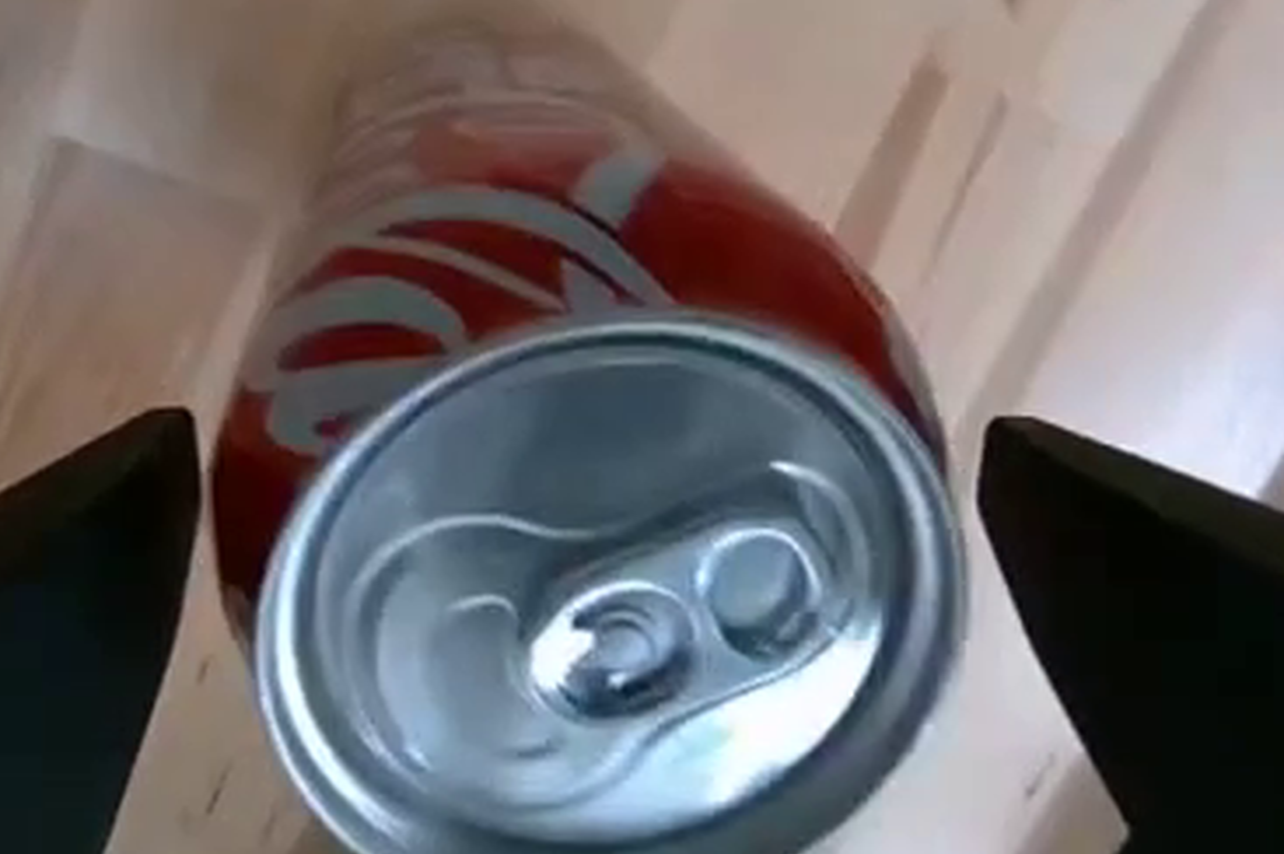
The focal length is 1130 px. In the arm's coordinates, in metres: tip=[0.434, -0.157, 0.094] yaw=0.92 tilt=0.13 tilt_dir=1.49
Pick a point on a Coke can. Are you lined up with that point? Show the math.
Coke can: pixel (596, 561)
Going straight down, the gripper lands at: (621, 454)
Offset right in the picture: about -0.006 m
Offset up in the picture: about 0.002 m
Picture right, in the arm's axes = (cos(yaw), sin(yaw)) = (cos(0.92), sin(0.92)) = (0.606, 0.796)
Picture up, in the arm's axes = (-sin(yaw), cos(yaw)) = (-0.796, 0.606)
Move = offset right * picture right + offset up * picture up = -0.006 * (0.606, 0.796) + 0.002 * (-0.796, 0.606) = (-0.005, -0.004) m
Goal = tip + move = (0.434, -0.157) + (-0.005, -0.004) = (0.429, -0.161) m
Length of the move = sqrt((-0.005)^2 + (-0.004)^2) = 0.006 m
Lined up (within 0.02 m)? 0.006 < 0.02, so yes
